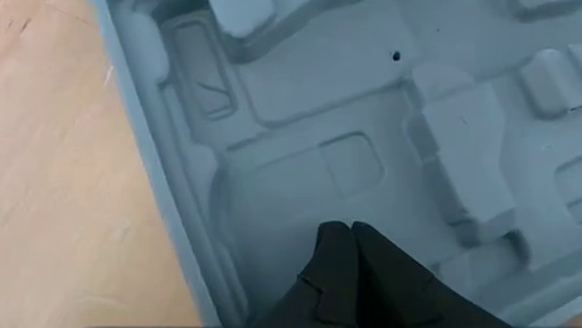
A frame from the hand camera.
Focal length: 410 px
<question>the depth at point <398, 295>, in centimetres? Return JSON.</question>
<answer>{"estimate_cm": 6.7}</answer>
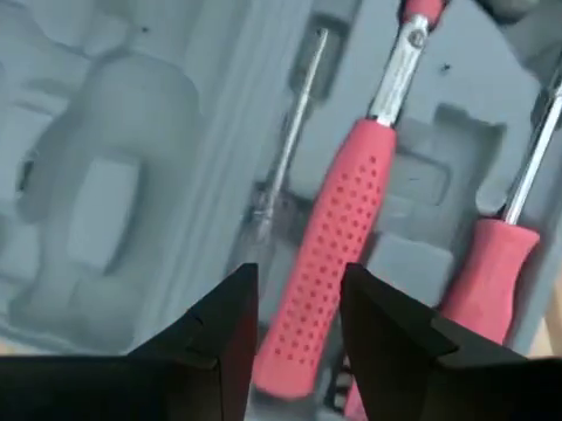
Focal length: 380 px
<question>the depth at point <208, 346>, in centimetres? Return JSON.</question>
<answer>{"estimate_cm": 5.9}</answer>
